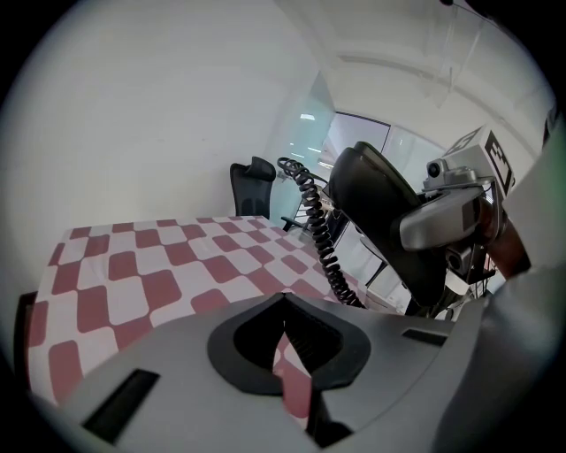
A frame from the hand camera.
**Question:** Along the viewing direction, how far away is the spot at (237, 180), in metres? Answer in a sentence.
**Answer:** The estimated depth of the spot at (237, 180) from the camera is 0.99 m.

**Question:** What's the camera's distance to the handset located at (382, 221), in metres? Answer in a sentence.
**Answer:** The z-distance from the camera to the handset located at (382, 221) is 0.09 m.

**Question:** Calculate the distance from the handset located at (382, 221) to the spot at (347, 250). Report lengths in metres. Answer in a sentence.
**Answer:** The straight-line distance between the handset located at (382, 221) and the spot at (347, 250) is 2.13 m.

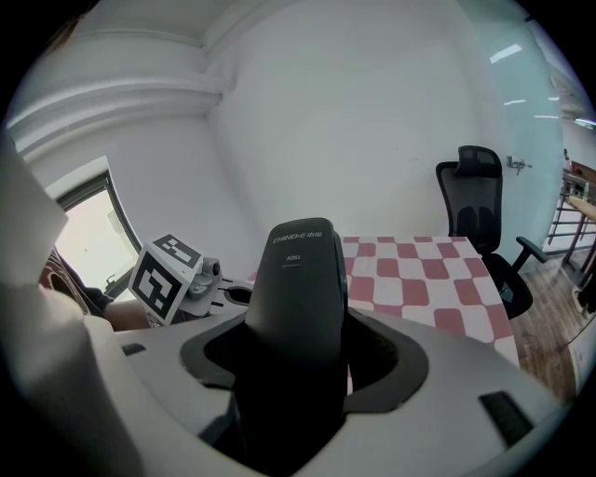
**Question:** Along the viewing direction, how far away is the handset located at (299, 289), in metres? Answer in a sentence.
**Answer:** The estimated depth of the handset located at (299, 289) from the camera is 0.08 m.

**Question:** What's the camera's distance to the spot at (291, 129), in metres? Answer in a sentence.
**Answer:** The z-distance from the camera to the spot at (291, 129) is 0.88 m.

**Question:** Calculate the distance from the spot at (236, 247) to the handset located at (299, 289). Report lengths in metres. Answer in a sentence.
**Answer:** The straight-line distance between the spot at (236, 247) and the handset located at (299, 289) is 1.58 m.

